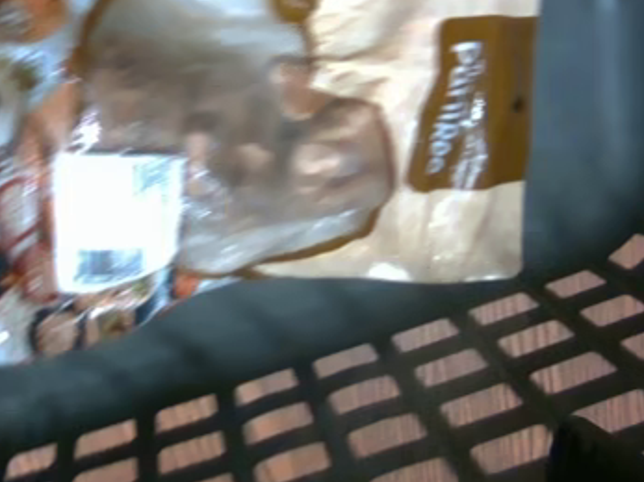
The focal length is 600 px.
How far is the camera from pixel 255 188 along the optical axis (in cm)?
21.7

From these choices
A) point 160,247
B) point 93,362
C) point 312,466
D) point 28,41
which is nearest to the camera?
point 28,41

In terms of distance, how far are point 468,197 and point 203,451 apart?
0.498 ft

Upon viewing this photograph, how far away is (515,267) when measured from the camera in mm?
291

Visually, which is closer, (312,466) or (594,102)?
(312,466)

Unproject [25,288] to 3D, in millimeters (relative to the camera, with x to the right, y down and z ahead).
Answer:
(-96, 15, 184)

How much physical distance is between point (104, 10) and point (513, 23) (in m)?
0.155

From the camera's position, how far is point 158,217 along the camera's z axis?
0.638ft

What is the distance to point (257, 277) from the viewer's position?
248 millimetres

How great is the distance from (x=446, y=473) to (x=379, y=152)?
0.116m

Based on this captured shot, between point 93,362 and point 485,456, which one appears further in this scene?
point 93,362

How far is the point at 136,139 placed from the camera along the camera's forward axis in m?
0.185

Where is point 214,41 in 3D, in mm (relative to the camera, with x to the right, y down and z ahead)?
(-36, -66, 196)

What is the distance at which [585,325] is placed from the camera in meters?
0.258

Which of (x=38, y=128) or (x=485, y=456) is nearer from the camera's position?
(x=38, y=128)

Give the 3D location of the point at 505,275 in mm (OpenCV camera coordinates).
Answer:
(81, 16, 290)

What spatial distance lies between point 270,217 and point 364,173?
0.041 meters

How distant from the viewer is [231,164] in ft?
0.684

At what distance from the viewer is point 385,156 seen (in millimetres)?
238

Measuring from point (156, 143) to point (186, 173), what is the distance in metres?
0.015

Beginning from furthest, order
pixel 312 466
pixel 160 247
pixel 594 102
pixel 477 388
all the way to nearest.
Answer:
pixel 594 102, pixel 477 388, pixel 312 466, pixel 160 247

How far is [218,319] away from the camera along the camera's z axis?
0.269 metres

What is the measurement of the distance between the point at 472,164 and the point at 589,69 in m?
0.068
